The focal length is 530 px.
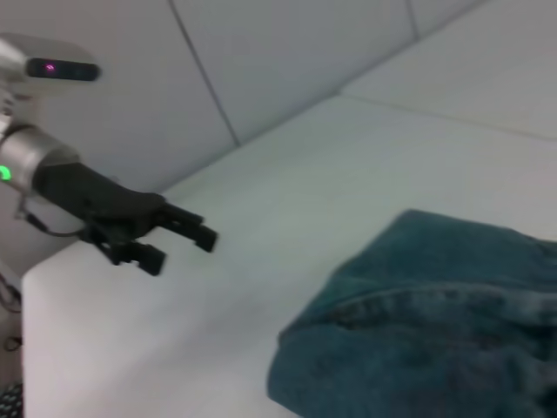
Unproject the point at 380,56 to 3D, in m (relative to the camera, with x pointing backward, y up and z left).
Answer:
(-0.985, 0.288, -0.180)

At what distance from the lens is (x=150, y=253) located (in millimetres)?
500

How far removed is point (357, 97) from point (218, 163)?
265 millimetres

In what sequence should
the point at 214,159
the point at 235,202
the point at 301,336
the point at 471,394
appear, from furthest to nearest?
1. the point at 214,159
2. the point at 235,202
3. the point at 301,336
4. the point at 471,394

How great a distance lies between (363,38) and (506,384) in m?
0.75

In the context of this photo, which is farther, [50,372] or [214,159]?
[214,159]

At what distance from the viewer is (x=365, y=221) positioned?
579mm

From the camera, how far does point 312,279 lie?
53.0cm

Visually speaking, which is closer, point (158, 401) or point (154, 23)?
point (158, 401)

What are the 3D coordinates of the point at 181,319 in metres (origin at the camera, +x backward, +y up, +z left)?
(-0.565, -0.116, 0.110)

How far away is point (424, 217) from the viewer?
1.689 ft

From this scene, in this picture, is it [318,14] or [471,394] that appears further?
[318,14]

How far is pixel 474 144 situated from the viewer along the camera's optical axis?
2.043 ft

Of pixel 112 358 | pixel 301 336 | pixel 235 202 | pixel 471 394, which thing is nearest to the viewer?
pixel 471 394

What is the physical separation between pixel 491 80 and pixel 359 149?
8.28 inches

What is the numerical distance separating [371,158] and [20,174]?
418 millimetres

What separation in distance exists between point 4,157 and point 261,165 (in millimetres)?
405

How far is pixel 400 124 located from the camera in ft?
2.45

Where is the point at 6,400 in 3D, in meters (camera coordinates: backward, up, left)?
(-0.906, -0.324, 0.473)

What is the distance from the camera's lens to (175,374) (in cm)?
49.5

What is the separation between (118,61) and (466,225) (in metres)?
0.57

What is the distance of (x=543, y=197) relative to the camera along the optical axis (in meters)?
0.49

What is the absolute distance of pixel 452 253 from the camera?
45.8 centimetres
